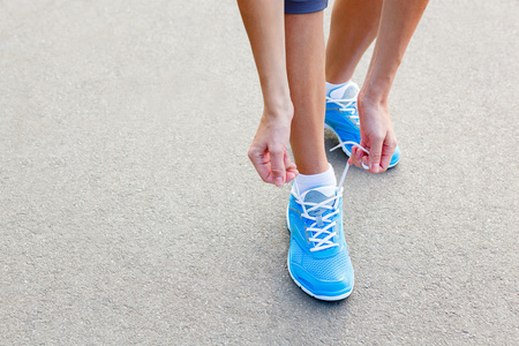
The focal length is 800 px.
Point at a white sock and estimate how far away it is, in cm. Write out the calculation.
Position in the image: (315, 180)
Endpoints: (298, 185), (335, 175)
Apparent span = sqrt((335 - 298)^2 + (185 - 175)^2) = 38 px
Real span: about 5.9 cm
Depth = focal length * real span / apparent span = 800 * 5.9 / 38 = 124.2 cm
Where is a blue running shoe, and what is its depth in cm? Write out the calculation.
Position in the image: (318, 243)
Endpoints: (311, 189), (328, 300)
Apparent span = sqrt((328 - 311)^2 + (300 - 189)^2) = 112 px
Real span: about 17.5 cm
Depth = focal length * real span / apparent span = 800 * 17.5 / 112 = 125.0 cm
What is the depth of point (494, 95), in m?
1.590
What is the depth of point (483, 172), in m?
1.418
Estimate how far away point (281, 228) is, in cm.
133.4
